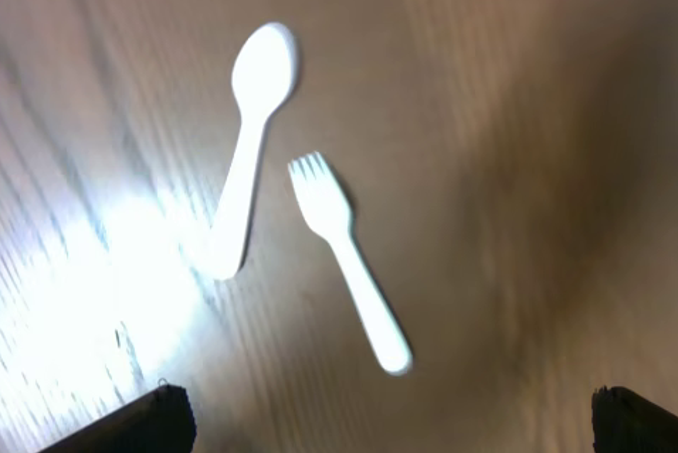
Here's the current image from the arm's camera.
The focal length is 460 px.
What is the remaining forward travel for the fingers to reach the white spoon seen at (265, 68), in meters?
About 0.228 meters

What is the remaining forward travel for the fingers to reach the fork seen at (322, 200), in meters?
About 0.206 meters

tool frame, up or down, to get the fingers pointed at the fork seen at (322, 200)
Down

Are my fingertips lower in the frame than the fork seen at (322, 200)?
Yes

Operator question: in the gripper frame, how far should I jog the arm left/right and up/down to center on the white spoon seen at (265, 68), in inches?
Left by 2.9 inches and up by 1.9 inches

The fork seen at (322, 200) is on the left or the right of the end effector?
Left

